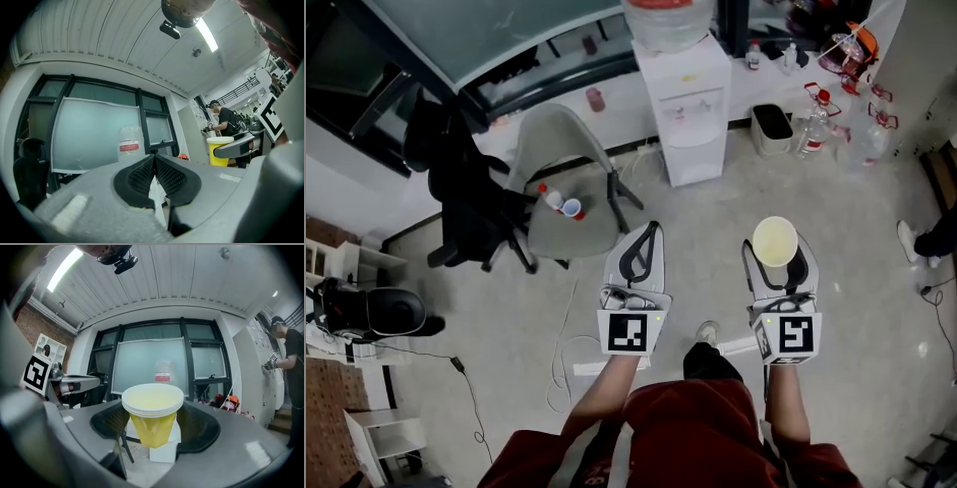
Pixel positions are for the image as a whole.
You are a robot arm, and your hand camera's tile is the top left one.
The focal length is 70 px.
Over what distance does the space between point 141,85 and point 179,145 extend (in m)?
1.934

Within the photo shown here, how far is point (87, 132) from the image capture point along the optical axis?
91.0 centimetres

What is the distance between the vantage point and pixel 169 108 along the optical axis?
221.3 cm

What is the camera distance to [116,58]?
1222mm

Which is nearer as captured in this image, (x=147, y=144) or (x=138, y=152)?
(x=138, y=152)

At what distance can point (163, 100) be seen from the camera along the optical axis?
8.003 feet

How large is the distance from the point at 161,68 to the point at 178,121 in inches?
61.07

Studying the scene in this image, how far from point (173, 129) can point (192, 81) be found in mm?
1953

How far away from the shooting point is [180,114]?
1.854 meters

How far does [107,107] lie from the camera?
127.1cm

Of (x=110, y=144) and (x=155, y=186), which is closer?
(x=155, y=186)

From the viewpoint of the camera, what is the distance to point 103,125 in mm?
1114

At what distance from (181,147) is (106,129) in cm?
169.7

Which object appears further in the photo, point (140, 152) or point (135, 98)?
point (135, 98)

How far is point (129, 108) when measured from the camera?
1554 mm

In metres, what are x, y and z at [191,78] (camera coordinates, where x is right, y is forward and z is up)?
(1.414, 2.166, 1.475)

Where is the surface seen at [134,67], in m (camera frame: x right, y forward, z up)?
(-0.453, 1.545, 1.347)

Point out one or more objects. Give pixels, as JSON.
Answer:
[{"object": "ceiling strip light", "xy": [206, 33]}]
